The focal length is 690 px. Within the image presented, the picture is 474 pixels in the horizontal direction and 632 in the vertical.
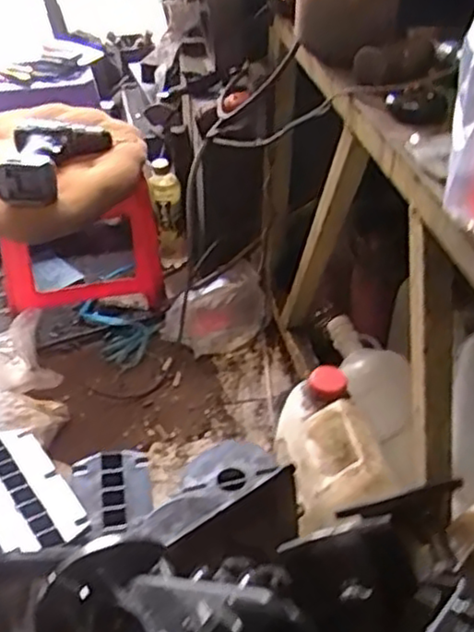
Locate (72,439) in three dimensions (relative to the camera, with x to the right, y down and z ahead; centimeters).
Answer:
(-24.4, 18.5, 103.2)

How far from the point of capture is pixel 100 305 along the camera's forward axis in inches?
50.37

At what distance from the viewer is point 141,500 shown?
78.3 centimetres

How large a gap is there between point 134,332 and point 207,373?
0.16m

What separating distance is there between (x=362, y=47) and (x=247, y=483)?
50.0cm

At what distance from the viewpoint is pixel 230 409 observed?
1097mm

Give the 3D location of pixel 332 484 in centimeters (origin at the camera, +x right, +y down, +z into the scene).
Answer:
(9.7, 17.1, 68.9)

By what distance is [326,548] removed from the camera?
0.50 metres

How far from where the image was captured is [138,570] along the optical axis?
502 mm

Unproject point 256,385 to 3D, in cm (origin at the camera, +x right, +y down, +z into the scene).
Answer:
(3.3, 11.5, 113.4)

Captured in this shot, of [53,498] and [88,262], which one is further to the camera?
[88,262]

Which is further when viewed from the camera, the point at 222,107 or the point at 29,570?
the point at 222,107

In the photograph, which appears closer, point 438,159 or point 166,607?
point 166,607

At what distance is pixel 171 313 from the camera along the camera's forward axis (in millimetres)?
1219

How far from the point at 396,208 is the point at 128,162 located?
17.64 inches

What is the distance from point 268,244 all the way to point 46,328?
41.7cm

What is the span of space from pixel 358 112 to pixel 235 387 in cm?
53.9

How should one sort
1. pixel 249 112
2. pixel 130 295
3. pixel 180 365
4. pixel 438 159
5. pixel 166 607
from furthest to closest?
pixel 130 295, pixel 180 365, pixel 249 112, pixel 438 159, pixel 166 607

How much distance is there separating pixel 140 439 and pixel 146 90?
1073mm

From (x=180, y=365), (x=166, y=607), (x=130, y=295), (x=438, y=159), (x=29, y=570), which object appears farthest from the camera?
(x=130, y=295)

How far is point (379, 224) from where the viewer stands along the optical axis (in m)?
1.03

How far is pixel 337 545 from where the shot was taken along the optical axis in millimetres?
499

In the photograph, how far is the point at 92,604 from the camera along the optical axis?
19.41 inches
